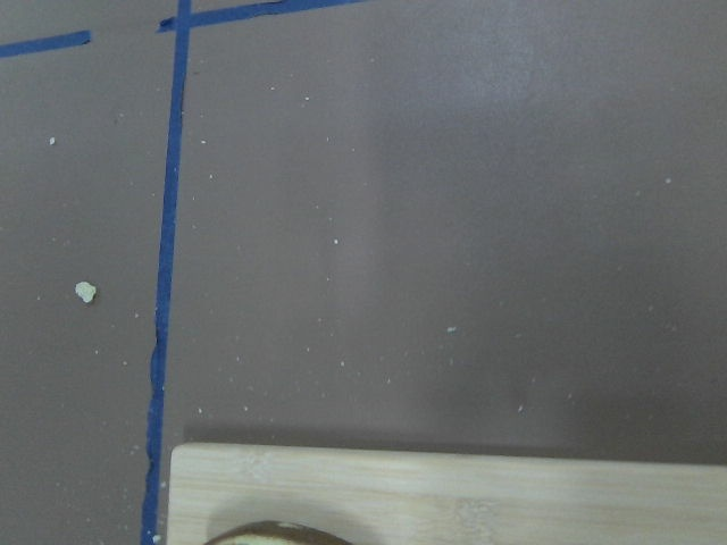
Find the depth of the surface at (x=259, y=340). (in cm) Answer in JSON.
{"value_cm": 30.3}
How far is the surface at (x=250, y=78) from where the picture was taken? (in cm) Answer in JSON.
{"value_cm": 32.9}
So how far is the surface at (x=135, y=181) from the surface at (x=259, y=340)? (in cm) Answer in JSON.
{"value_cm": 13.5}
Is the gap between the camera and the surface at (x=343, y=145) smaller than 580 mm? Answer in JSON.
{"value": true}
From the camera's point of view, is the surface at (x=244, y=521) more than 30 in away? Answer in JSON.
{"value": false}
